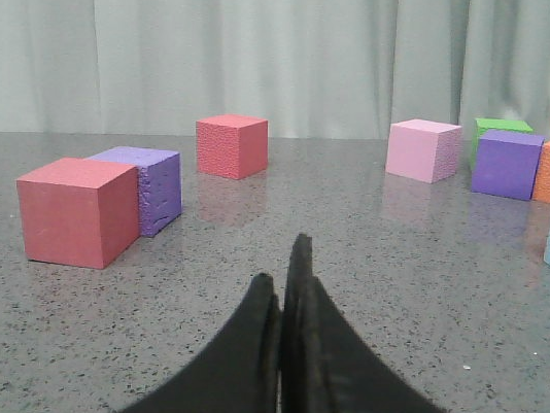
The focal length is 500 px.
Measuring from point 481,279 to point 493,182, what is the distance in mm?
213

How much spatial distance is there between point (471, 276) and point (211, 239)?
0.664 feet

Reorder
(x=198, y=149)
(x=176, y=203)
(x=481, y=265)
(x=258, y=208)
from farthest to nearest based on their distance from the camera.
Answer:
(x=198, y=149), (x=258, y=208), (x=176, y=203), (x=481, y=265)

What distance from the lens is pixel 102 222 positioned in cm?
35.6

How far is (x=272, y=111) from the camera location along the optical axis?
0.778m

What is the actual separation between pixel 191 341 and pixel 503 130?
46.4 cm

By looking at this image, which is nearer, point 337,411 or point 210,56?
point 337,411

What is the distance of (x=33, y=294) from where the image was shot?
1.087 ft

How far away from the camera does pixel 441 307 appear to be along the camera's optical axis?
32.4 cm

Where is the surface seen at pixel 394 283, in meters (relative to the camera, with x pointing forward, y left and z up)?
(0.352, -0.084, -0.054)

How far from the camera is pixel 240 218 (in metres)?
0.459

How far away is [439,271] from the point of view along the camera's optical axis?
37.2 centimetres

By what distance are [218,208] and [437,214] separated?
21.0 centimetres

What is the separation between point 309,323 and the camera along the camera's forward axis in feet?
0.291

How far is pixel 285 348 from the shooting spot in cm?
10.3

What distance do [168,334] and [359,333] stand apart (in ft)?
0.362

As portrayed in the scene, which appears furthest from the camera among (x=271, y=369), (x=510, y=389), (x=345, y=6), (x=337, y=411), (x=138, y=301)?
(x=345, y=6)

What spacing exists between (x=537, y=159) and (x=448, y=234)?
156 millimetres

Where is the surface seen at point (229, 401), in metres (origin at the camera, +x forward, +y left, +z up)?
(0.064, 0.006, -0.024)

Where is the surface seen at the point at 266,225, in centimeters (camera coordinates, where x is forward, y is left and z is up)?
(44.7, 0.8, -1.6)

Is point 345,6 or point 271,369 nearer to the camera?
point 271,369

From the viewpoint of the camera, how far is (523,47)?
29.86 inches

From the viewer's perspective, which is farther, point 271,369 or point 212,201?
point 212,201
